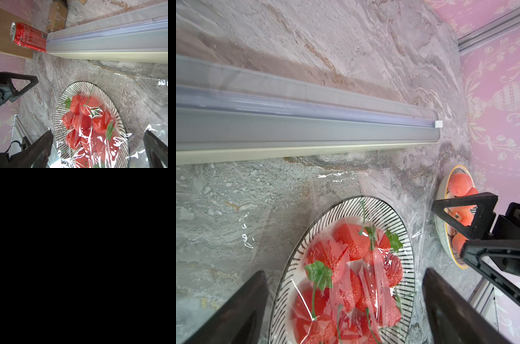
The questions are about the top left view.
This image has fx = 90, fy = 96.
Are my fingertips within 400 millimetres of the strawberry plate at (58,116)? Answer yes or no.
Yes
